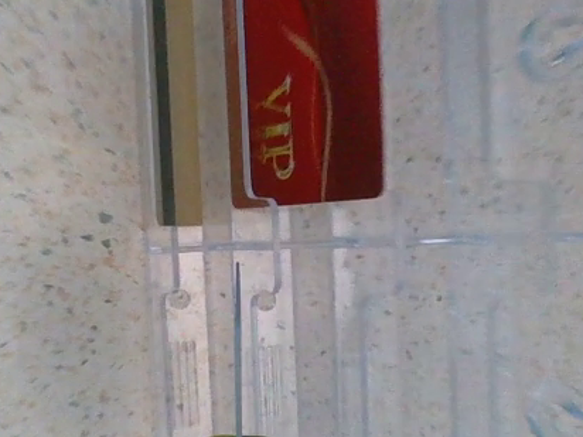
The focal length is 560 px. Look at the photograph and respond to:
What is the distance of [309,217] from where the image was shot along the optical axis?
214 millimetres

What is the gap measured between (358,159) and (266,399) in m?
0.10

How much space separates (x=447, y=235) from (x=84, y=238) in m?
0.14

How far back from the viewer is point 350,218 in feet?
0.72

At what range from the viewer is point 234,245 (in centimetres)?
20.3

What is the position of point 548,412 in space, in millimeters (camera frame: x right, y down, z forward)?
(113, 86, 251)

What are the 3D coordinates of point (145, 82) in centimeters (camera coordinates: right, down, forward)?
(-5.2, -4.8, 19.4)

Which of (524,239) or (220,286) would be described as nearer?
(220,286)

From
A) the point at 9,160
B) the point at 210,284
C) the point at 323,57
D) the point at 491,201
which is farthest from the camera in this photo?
the point at 491,201

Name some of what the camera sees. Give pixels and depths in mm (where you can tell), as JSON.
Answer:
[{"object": "clear plastic tray", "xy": [457, 311]}, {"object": "thin credit card", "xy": [238, 354]}, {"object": "dark-edged brownish card", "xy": [163, 84], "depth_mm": 160}, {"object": "red credit card", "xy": [316, 55], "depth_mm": 157}]

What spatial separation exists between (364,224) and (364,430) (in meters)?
0.08

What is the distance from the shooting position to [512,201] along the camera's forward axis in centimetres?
24.7

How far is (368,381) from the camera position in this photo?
0.22 m

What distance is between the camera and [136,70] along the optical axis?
0.19 metres

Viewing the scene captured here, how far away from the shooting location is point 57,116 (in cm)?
18.3

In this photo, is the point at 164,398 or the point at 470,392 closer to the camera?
the point at 164,398

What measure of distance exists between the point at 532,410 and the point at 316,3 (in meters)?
0.20

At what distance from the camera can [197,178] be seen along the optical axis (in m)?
0.19
